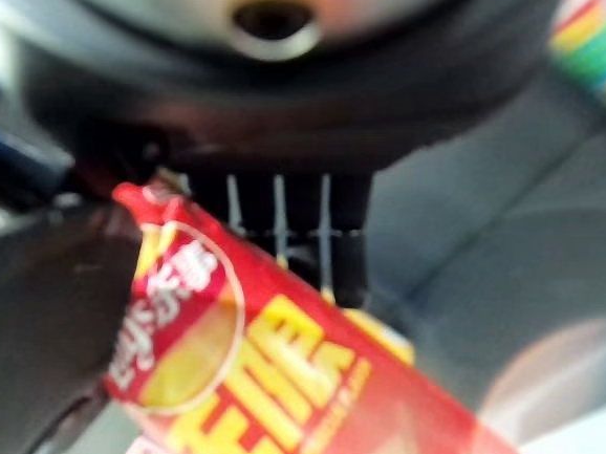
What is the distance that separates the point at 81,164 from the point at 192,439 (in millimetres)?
68

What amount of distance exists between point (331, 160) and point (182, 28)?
0.04m

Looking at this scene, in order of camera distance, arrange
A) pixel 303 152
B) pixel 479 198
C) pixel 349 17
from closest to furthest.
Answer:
1. pixel 349 17
2. pixel 303 152
3. pixel 479 198

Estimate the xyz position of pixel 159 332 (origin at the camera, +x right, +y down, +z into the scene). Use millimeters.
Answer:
(-38, 28, 81)

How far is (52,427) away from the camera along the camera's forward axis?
0.07 meters

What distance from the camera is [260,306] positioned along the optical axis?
82 mm

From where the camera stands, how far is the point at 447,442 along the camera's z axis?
0.252 ft

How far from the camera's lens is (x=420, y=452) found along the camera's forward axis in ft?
0.25

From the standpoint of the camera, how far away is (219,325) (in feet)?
0.26

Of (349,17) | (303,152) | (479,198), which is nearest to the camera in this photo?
(349,17)

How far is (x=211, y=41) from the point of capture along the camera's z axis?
0.04 metres

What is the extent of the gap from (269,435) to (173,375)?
1.13 inches

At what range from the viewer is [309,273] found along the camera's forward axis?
0.11 metres

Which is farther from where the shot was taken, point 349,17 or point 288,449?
point 288,449

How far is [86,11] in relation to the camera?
4.2cm

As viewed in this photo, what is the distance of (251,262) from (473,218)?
0.38 m

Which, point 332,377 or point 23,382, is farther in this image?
point 332,377

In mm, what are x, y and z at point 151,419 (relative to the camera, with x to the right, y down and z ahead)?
(-39, 50, 78)

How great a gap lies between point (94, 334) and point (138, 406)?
0.079 feet

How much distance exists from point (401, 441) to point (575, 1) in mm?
287

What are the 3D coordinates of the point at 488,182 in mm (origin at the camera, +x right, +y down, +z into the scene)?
(213, -50, 376)

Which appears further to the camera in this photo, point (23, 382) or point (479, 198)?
point (479, 198)

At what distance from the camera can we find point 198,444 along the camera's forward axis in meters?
0.07
